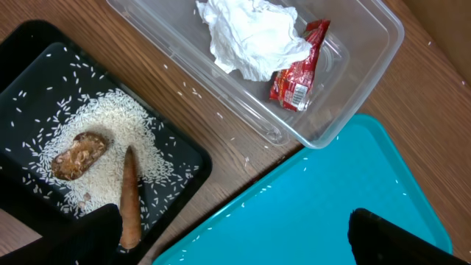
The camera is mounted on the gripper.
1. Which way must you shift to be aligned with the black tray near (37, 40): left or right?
Left.
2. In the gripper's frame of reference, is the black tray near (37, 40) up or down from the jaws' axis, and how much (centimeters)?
Up 5 centimeters.
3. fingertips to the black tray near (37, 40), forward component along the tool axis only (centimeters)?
About 24 centimeters.
